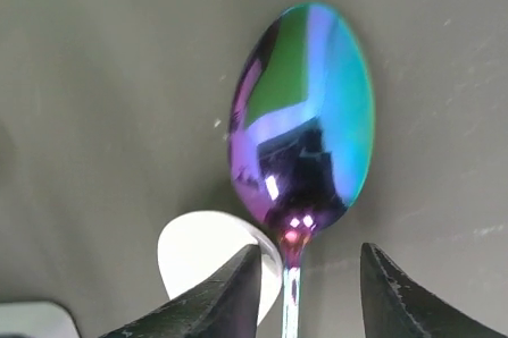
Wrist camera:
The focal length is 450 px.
For alignment with the white spoon at (199, 239), the direction of travel is left.
The gripper's remaining advance to be level with the white spoon at (199, 239) is 0.007 m.
